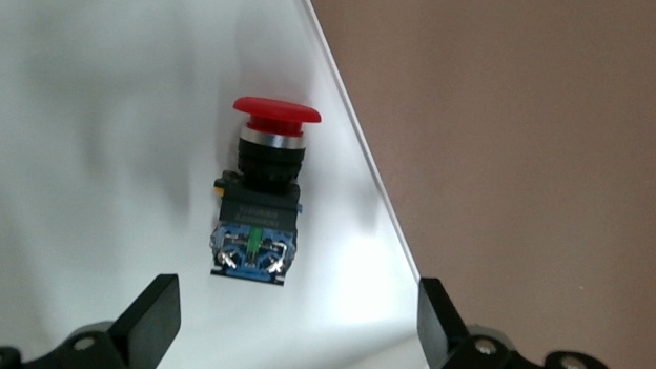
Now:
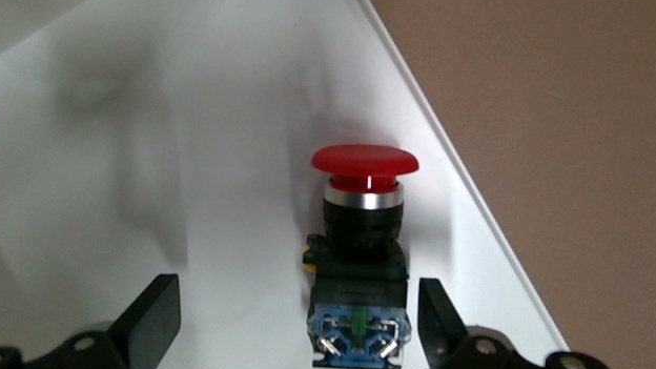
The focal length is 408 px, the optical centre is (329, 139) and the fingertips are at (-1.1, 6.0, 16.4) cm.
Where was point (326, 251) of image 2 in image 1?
[236, 182]
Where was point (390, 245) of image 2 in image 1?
[289, 181]
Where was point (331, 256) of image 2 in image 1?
[239, 185]
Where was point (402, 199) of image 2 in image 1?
[304, 146]
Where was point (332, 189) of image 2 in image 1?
[248, 129]
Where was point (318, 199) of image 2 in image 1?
[236, 140]
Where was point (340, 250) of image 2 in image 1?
[247, 181]
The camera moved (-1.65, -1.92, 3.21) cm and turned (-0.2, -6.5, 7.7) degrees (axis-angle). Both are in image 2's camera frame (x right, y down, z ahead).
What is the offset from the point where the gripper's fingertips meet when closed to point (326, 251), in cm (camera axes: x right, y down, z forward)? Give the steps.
Match in image 1: (236, 182)
Lens distortion: small
With the camera's turn undone = (236, 182) rotated by (0.2, 6.5, -7.7) degrees = (290, 189)
Parallax in y = 189 - 251 = -62 px
Pixels from centre = 189 - 139 = 50 px
Depth = (focal length * move down - pixels from centre * move ahead) / parallax = (408 * (-1.92) - 50 * 3.21) / (-62) = (-783.36 - 160.5) / (-62) = -943.86 / (-62) = 15.2 cm
Right of the camera = (x - centre x) * depth / focal length = (326 - 329) * 15.2 / 408 = -0.1 cm
Down from the camera = (y - centre y) * depth / focal length = (251 - 139) * 15.2 / 408 = 4.2 cm
From the fingertips = (right, down, depth) - fingertips = (-0.1, 4.2, 15.2) - (-1.1, 6.0, 16.4) = (1.0, -1.8, -1.2) cm
Between the fingers? no
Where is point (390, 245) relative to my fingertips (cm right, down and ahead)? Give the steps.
Match in image 1: (289, 181)
Lens distortion: small
With the camera's turn undone = (289, 181) rotated by (0.2, 6.5, -7.7) degrees = (341, 181)
Parallax in y = 181 - 245 = -64 px
Pixels from centre = 181 - 139 = 42 px
Depth = (focal length * move down - pixels from centre * move ahead) / parallax = (408 * (-1.92) - 42 * 3.21) / (-64) = (-783.36 - 134.82) / (-64) = -918.18 / (-64) = 14.3 cm
Right of the camera = (x - centre x) * depth / focal length = (390 - 329) * 14.3 / 408 = 2.1 cm
Down from the camera = (y - centre y) * depth / focal length = (245 - 139) * 14.3 / 408 = 3.7 cm
From the fingertips = (right, down, depth) - fingertips = (2.1, 3.7, 14.3) - (-1.1, 6.0, 16.4) = (3.2, -2.3, -2.1) cm
Between the fingers? no
